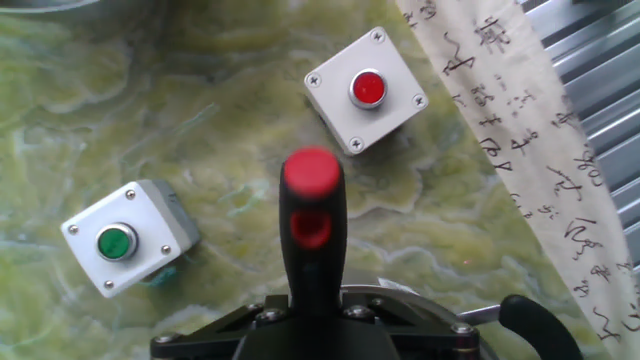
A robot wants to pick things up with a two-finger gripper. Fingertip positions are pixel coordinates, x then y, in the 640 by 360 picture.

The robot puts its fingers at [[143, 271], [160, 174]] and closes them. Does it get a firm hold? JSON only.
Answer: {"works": false, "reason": "finger_hits_object"}

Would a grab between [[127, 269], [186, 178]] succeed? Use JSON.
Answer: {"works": false, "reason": "finger_hits_object"}

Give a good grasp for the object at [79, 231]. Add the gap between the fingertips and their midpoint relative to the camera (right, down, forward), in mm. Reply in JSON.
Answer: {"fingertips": [[94, 196], [176, 268]], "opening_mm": 90, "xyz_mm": [-156, 47, 377]}

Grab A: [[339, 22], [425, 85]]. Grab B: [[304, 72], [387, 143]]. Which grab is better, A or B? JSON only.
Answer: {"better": "B", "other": "slips"}

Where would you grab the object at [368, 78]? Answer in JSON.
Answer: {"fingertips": [[318, 124], [409, 63]]}

